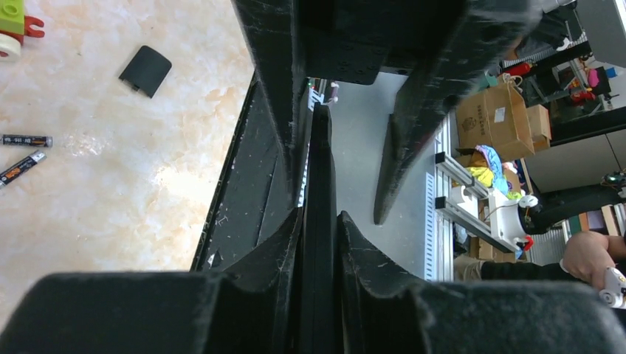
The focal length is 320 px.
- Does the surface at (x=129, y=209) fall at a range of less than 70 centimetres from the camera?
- Yep
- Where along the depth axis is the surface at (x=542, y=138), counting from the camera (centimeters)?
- 291.2 centimetres
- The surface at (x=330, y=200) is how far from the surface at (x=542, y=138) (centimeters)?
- 349.9 centimetres
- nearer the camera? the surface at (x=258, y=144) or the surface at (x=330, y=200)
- The surface at (x=330, y=200)
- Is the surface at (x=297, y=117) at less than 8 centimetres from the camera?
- Nope
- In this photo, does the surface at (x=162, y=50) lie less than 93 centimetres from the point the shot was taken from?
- Yep
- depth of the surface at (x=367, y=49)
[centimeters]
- 14.7 centimetres
